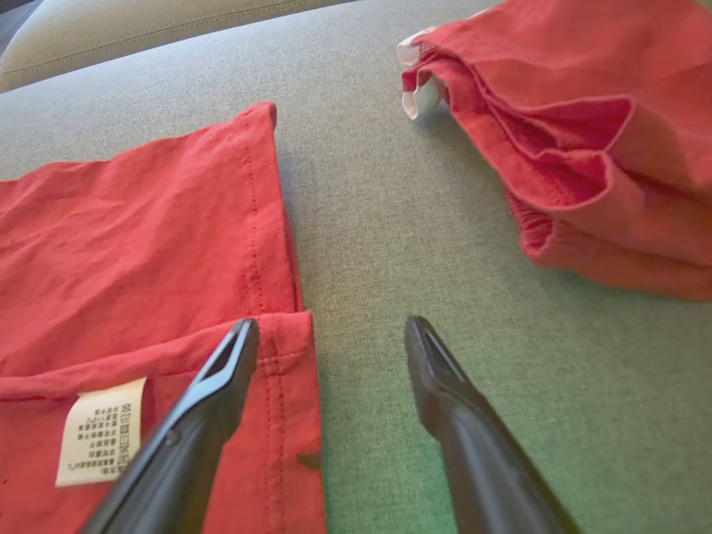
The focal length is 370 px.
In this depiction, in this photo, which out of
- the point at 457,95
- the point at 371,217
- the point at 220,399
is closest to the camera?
the point at 220,399

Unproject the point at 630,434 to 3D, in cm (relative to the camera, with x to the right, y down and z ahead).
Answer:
(8.5, 5.2, 11.4)

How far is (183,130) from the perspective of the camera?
21.1cm

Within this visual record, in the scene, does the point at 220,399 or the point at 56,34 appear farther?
the point at 56,34

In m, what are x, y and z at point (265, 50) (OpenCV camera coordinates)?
(-0.065, -0.155, 0.268)

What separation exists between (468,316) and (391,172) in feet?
0.26

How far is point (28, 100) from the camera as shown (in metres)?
0.28

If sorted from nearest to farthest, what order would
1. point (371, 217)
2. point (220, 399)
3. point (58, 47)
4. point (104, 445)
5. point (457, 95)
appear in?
point (220, 399)
point (104, 445)
point (457, 95)
point (371, 217)
point (58, 47)

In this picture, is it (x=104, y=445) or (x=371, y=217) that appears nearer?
(x=104, y=445)

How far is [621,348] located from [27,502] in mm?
206

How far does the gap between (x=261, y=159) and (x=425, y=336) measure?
0.351 ft

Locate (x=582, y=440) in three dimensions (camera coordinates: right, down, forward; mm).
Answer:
(70, 54, 113)

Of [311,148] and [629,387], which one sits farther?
[311,148]

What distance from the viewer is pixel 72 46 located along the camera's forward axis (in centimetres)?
46.2

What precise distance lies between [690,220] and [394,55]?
19.1 centimetres

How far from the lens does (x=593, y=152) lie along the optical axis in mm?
105

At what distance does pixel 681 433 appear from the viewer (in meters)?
0.11

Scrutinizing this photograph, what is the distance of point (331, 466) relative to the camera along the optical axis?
0.369 feet

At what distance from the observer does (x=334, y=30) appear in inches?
11.07

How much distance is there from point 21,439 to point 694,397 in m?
0.23

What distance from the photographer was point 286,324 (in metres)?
0.12

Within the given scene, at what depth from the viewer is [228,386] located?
3.11 inches

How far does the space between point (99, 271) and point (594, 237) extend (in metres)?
0.18
